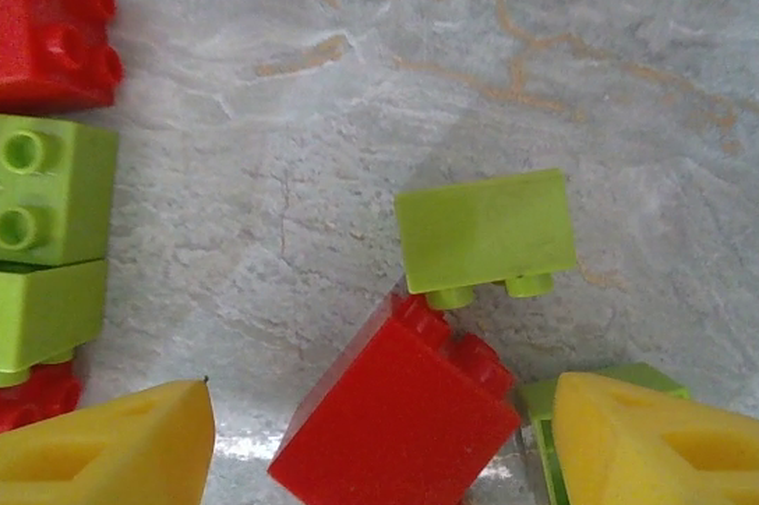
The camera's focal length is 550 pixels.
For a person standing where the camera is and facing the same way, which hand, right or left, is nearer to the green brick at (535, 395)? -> Right
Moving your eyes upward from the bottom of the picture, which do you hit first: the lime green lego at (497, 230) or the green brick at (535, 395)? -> The green brick
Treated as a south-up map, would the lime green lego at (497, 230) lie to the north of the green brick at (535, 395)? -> No
